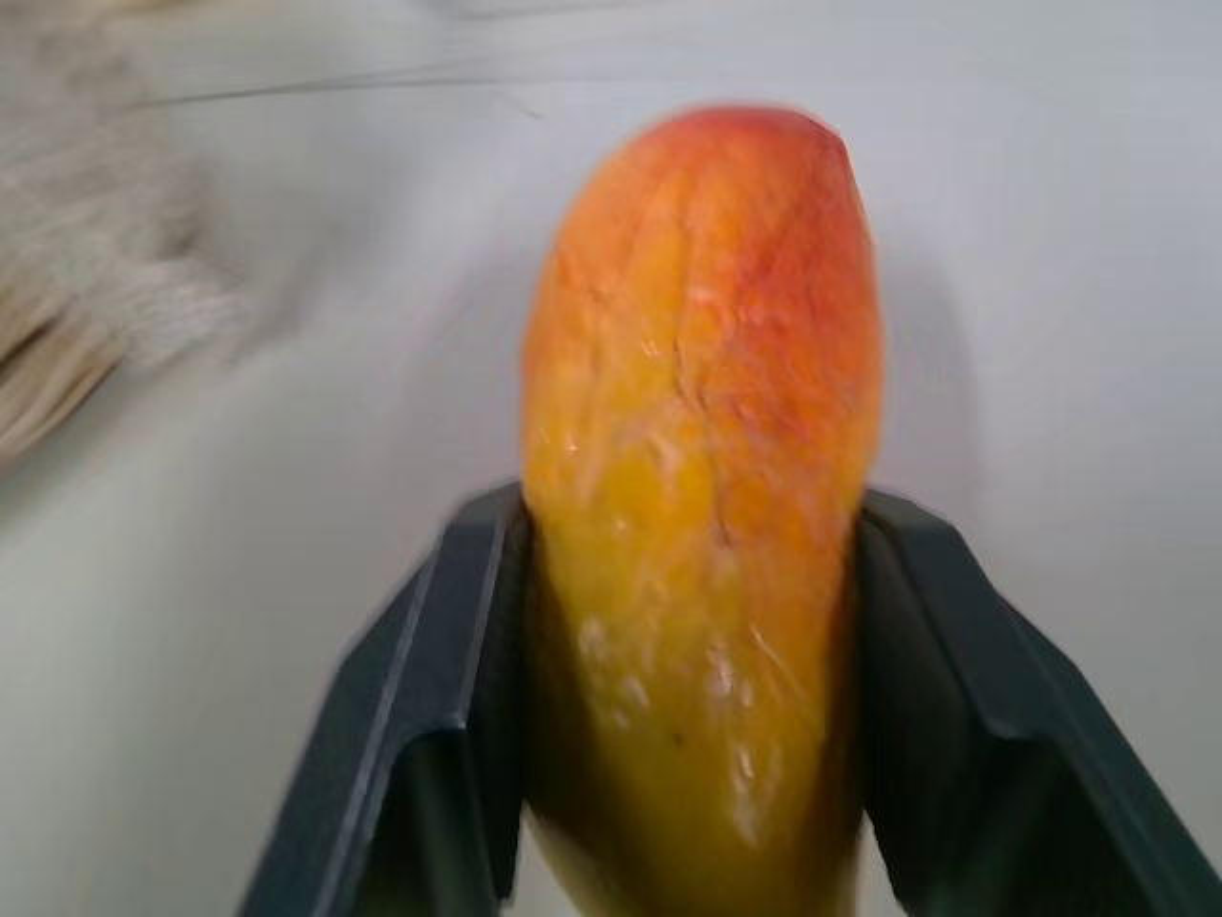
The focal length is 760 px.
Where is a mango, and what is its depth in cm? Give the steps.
Pixel: (697, 478)
Edge pixels: (531, 511), (854, 511)
Size in pixels = 854 - 531 = 323 px
Real size ≈ 3.1 cm
Distance from the camera = focal length · real size / size in pixels = 760 · 3.1 / 323 = 7.3 cm
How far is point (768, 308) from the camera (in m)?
0.073
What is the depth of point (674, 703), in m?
0.063
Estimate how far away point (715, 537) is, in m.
0.065
